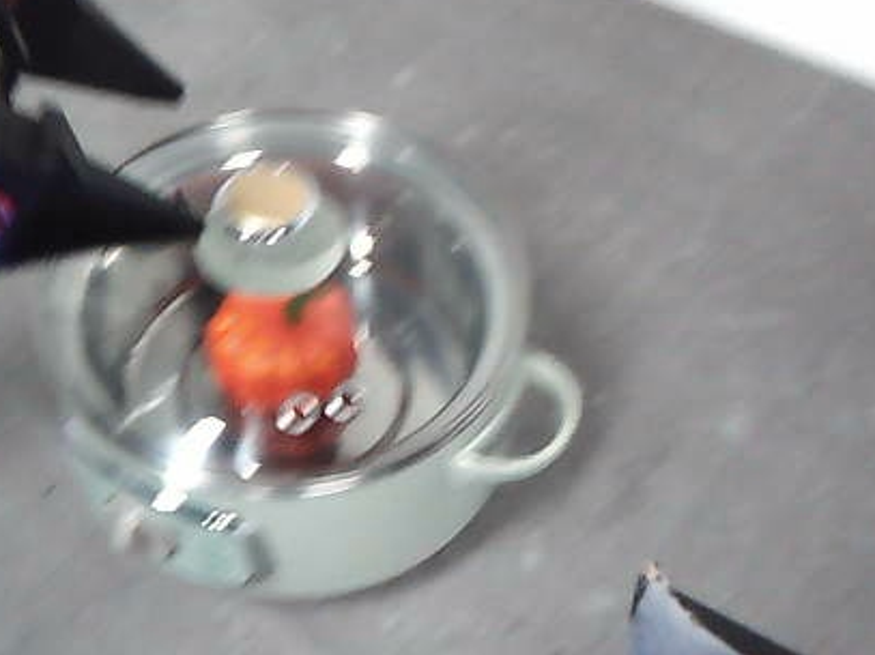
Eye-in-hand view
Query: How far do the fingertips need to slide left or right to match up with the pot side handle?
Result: 120 mm right.
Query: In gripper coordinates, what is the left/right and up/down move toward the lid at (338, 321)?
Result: 23 mm right, 63 mm down.
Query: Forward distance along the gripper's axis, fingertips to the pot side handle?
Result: 317 mm.
